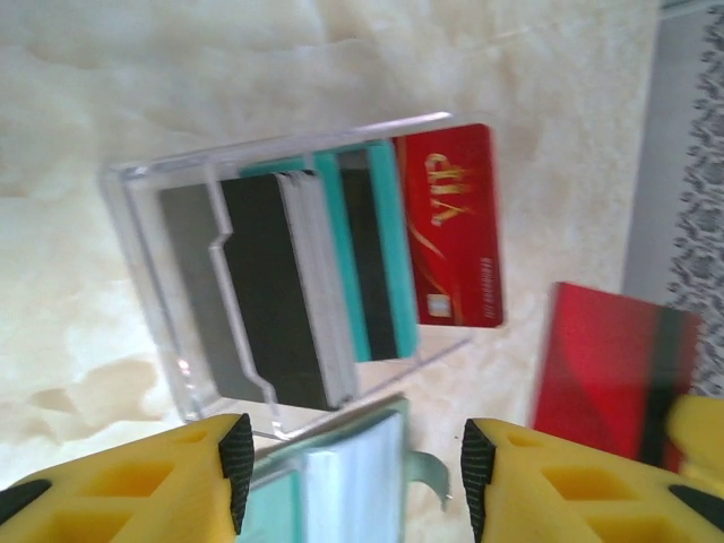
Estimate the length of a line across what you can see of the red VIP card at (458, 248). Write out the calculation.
Actual size ≈ 8.4 cm
Edge pixels: (441, 130), (469, 325)
Size in the image = √((469 - 441)² + (325 - 130)²) = 197 px
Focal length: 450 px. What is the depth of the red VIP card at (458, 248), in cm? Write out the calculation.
Depth = focal length × actual size / size in the image = 450 × 8.4 / 197 = 19.2 cm
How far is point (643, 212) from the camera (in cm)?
58.7
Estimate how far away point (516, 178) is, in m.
0.35
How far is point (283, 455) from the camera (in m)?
0.22
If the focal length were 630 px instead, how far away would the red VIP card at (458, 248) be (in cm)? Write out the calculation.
Depth = focal length × actual size / size in the image = 630 × 8.4 / 197 = 26.9 cm
